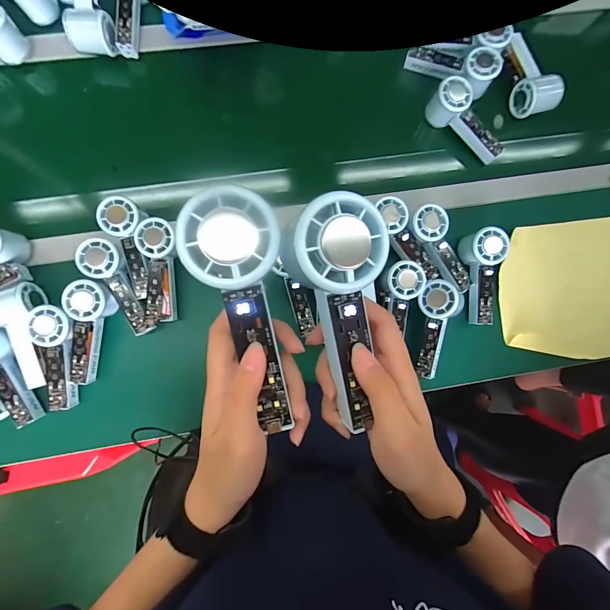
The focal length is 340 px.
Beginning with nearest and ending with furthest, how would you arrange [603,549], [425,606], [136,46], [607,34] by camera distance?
[425,606]
[603,549]
[136,46]
[607,34]

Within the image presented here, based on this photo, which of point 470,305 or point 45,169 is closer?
point 470,305

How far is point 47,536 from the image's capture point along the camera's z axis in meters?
1.13

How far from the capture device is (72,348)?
489 mm

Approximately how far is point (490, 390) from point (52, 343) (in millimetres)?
1306

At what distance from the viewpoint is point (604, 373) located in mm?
761

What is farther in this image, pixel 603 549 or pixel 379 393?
pixel 603 549

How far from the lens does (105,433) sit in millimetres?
622

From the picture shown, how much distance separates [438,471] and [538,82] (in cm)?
65.1

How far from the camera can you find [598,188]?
0.59 m

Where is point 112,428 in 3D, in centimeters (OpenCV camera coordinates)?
(-35.7, 22.9, 63.0)

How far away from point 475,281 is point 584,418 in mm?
968

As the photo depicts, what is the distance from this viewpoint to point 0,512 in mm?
1152

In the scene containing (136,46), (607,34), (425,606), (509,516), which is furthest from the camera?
(509,516)

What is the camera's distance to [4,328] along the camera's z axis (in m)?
0.49

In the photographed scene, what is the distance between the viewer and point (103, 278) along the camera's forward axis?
49.2 cm

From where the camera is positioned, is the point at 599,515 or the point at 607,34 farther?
the point at 607,34

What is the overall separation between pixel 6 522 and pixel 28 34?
1.43 metres

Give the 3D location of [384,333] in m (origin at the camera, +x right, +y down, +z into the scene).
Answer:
(0.054, 0.019, 0.231)

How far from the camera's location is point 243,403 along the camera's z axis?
0.646 ft

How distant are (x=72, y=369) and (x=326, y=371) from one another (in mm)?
432

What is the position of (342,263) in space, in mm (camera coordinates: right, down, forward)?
(22, -25, 203)

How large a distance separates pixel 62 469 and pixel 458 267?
2.789 ft
